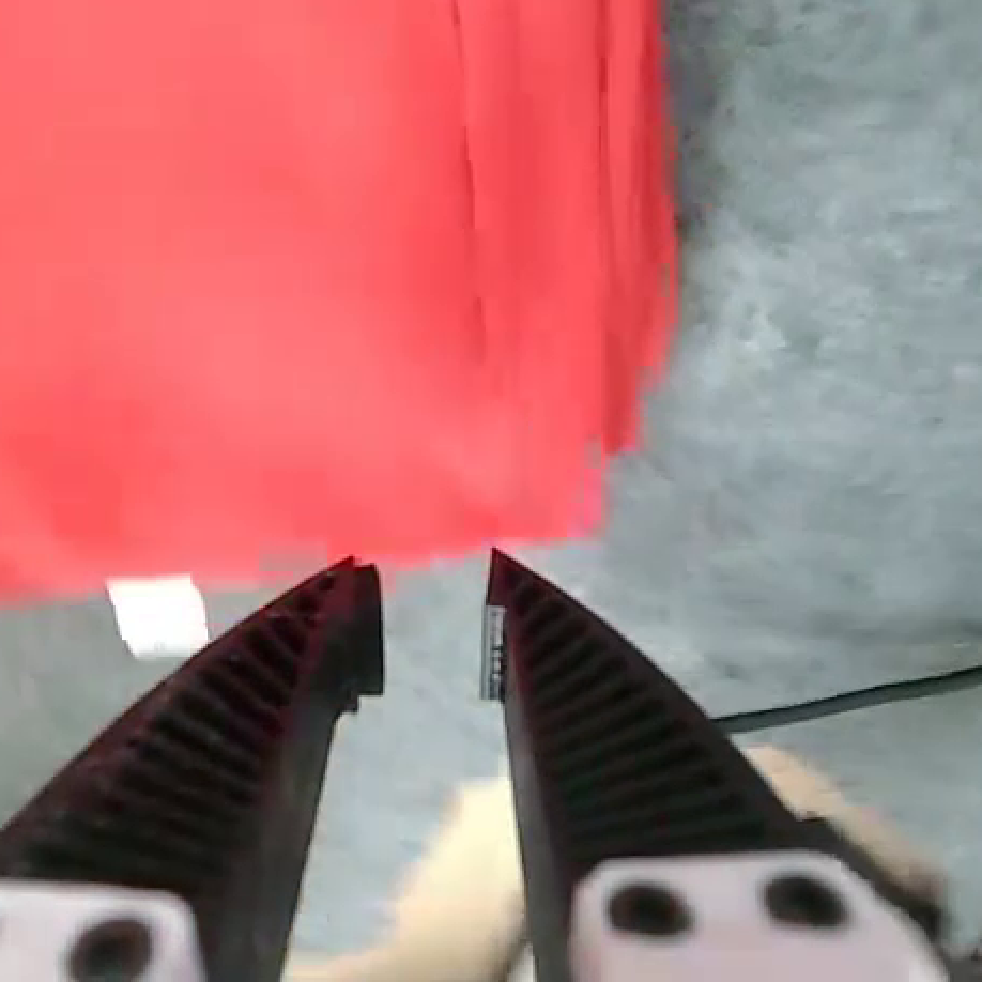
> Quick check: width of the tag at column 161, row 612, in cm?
1.8
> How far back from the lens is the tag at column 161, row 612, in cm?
20.1
